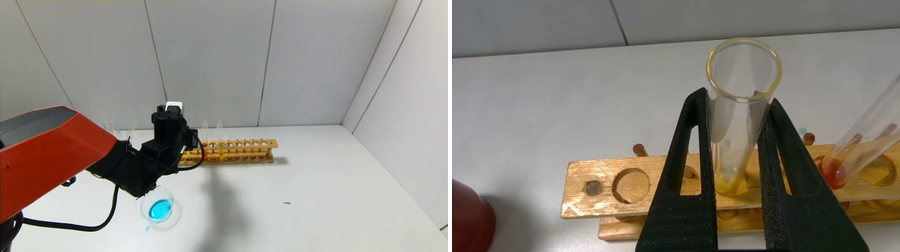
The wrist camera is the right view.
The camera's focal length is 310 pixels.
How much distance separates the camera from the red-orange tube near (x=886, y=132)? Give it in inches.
Approx. 4.9 inches
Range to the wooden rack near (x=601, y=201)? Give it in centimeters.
Approx. 19.1 centimeters
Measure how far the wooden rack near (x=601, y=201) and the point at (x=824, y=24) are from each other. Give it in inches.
Approx. 12.3 inches
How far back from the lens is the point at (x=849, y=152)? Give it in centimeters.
Approx. 15.4 centimeters
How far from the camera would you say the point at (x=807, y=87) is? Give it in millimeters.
Approx. 316 millimeters
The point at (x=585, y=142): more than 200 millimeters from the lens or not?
Yep
